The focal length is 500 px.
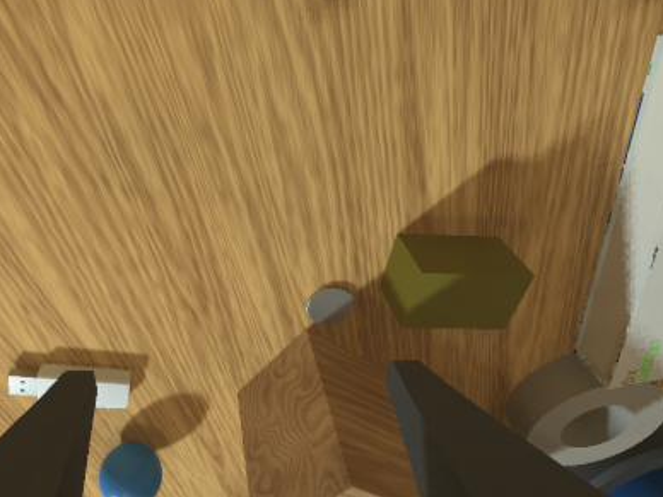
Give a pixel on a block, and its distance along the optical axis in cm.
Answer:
(453, 282), 17.9 cm

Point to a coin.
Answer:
[330,304]

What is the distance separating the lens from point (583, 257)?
0.221 m

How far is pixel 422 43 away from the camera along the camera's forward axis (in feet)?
0.501

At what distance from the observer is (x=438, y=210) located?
0.190 metres

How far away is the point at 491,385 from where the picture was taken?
0.259m

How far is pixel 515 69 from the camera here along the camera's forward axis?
0.165 m

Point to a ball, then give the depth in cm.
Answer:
(130, 475), 20.5 cm

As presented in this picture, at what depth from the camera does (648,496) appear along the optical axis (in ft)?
0.954

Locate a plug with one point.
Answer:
[46,373]

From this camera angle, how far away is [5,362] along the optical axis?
0.590ft

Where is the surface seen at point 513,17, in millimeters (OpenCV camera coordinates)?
(47, -65, 156)

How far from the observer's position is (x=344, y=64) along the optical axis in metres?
0.149
